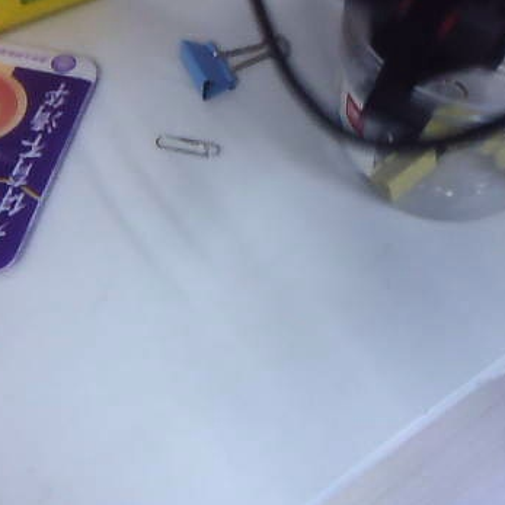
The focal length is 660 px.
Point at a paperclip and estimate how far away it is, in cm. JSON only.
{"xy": [187, 146], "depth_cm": 28.7}
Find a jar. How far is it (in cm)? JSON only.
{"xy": [483, 187], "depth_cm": 28.7}
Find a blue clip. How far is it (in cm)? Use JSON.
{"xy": [207, 64], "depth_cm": 29.5}
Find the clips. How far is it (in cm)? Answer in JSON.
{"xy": [411, 171], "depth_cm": 26.6}
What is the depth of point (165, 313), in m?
0.26
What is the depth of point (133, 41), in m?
0.31
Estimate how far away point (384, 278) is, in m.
0.27
